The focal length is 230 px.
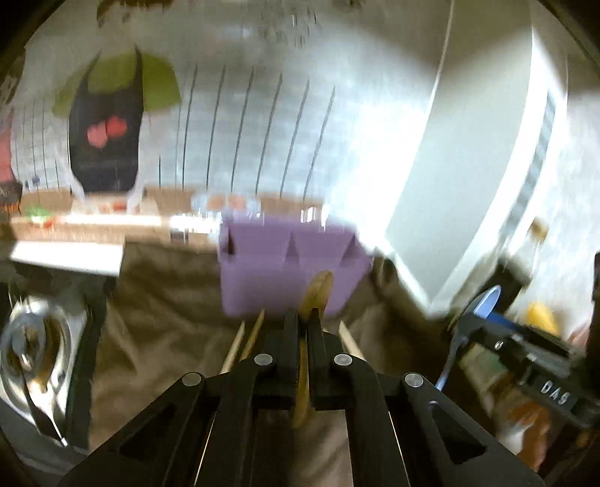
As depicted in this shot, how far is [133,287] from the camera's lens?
259 millimetres

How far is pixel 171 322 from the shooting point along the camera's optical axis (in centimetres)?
24.6

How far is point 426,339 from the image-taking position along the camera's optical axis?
0.940 feet

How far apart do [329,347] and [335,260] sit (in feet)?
0.893

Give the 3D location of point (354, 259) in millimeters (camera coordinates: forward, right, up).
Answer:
(317, 75, -9)

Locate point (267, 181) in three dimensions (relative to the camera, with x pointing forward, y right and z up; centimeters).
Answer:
(35.6, -5.4, 11.6)

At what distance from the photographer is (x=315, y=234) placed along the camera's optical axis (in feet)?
1.068

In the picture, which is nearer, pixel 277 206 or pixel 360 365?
pixel 360 365

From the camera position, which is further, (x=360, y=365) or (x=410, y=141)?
(x=410, y=141)

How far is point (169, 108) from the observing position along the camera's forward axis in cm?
24.5

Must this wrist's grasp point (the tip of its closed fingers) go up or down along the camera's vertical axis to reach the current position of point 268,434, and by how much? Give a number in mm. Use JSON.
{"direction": "down", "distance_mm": 149}

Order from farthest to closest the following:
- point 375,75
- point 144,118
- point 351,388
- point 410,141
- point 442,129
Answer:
point 410,141 → point 442,129 → point 375,75 → point 144,118 → point 351,388

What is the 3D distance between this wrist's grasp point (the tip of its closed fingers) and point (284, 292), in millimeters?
148

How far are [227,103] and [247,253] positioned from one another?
0.222 m

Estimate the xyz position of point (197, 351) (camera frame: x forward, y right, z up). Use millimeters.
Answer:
(232, -121, -114)

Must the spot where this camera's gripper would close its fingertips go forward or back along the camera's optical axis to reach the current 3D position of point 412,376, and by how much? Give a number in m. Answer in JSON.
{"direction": "back", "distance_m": 0.069}

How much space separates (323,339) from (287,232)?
23.3cm

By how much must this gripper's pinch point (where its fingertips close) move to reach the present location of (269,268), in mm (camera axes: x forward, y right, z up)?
(116, -33, 19)

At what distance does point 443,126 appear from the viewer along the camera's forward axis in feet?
0.965

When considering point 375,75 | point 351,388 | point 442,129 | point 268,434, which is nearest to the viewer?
point 351,388

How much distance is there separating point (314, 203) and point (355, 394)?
0.366 metres

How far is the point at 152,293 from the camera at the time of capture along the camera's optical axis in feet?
0.873

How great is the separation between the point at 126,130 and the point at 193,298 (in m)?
0.283

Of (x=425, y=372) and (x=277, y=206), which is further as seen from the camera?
(x=277, y=206)

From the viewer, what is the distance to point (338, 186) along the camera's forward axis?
0.389m

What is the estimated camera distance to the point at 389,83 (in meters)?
0.284

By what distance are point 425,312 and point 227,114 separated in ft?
1.398
